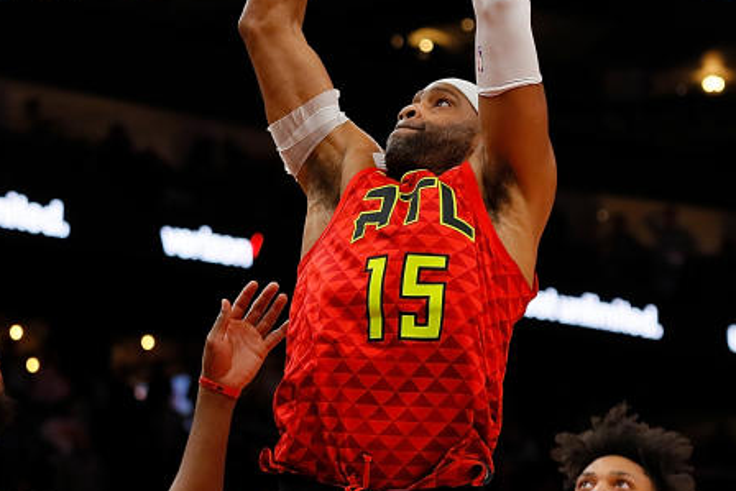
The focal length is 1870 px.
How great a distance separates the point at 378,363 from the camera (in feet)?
13.5

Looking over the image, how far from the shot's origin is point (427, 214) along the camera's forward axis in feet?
14.0

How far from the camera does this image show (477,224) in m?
4.35

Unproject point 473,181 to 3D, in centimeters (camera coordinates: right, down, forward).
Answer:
(25, -15, 443)

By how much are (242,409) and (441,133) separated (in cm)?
1231

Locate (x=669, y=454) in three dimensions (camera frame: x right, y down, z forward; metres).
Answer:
(1.02, 0.70, 6.36)

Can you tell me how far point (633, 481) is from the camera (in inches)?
244

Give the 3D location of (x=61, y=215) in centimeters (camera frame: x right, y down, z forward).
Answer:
(-278, -27, 1704)

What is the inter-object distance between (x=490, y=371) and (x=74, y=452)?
34.6 feet

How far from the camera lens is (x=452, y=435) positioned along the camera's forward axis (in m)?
4.15

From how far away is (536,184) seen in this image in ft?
14.6

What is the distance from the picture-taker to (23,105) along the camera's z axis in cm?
2088

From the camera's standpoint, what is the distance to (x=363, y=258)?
13.8 ft

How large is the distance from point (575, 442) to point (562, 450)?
0.06m

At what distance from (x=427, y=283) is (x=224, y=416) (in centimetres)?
109

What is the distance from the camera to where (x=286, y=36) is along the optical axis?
182 inches
